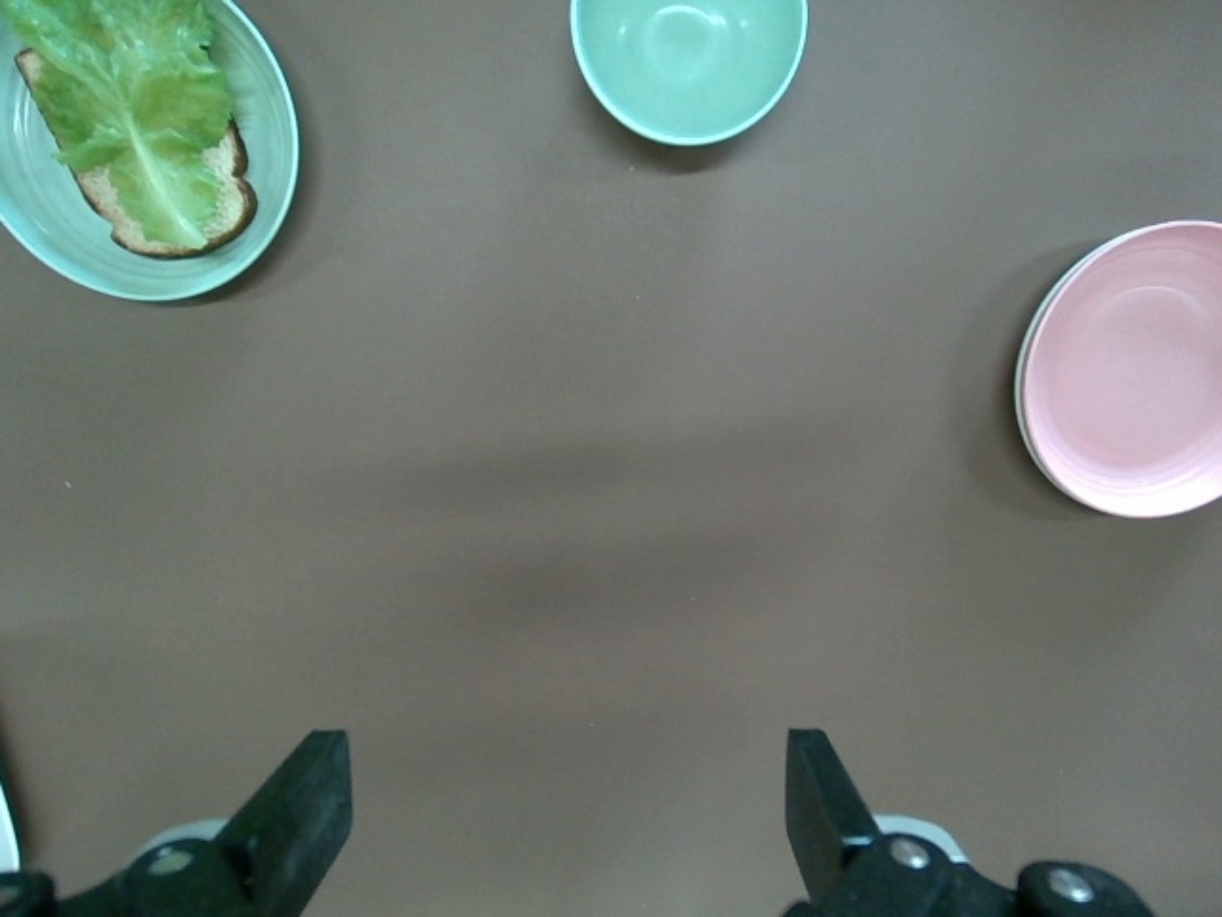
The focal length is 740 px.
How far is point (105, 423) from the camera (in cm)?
50.6
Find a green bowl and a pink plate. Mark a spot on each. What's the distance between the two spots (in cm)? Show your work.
Green bowl: pixel (694, 71), depth ≈ 45.9 cm
Pink plate: pixel (1117, 392), depth ≈ 51.6 cm
Gap across the image ≈ 36.1 cm
Depth gap = 51.6 - 45.9 = 5.7 cm
Distance = √(gap across the image² + depth gap²) = √(36.1² + 5.7²) = 36.5 cm
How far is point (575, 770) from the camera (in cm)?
57.3
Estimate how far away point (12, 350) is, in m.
0.494
